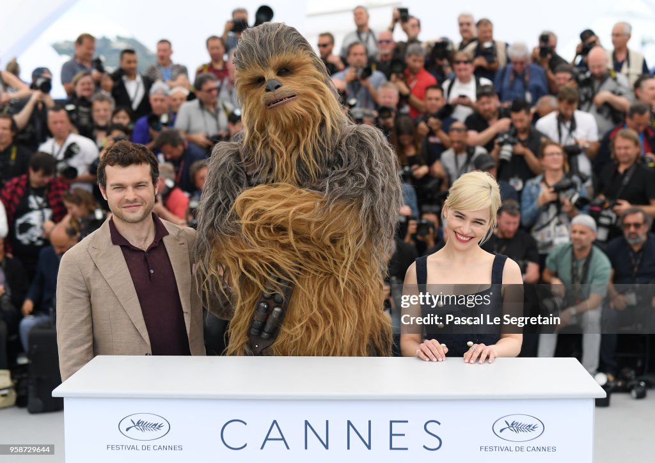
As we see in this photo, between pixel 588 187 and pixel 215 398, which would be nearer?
pixel 215 398

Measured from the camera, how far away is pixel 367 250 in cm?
214

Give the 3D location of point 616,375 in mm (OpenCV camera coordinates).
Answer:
(1740, 869, 4391)

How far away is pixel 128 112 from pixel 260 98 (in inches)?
129

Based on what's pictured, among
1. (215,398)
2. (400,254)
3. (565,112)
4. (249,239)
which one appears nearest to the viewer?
(215,398)

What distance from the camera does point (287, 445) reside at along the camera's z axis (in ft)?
5.55

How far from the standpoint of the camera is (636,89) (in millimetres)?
4852

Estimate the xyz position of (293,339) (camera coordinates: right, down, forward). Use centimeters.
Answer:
(-10, 31, 212)

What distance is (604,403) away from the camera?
13.5 feet

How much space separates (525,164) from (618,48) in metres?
1.36

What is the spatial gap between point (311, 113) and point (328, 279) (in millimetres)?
486

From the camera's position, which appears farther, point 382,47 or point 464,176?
point 382,47

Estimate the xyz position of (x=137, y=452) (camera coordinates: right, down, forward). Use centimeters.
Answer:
(-44, 51, 170)

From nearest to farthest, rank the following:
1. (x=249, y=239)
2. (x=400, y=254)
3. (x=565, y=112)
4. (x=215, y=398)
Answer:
(x=215, y=398) < (x=249, y=239) < (x=400, y=254) < (x=565, y=112)

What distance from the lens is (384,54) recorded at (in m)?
5.43

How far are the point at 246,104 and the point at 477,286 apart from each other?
2.84 ft

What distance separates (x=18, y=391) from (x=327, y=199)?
2.95 m

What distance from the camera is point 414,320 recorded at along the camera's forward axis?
2172mm

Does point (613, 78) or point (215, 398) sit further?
point (613, 78)

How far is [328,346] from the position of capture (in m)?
2.15

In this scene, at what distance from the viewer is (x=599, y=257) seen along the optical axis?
13.6 ft

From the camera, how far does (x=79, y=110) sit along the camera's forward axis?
5.06 metres

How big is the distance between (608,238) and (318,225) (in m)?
2.99
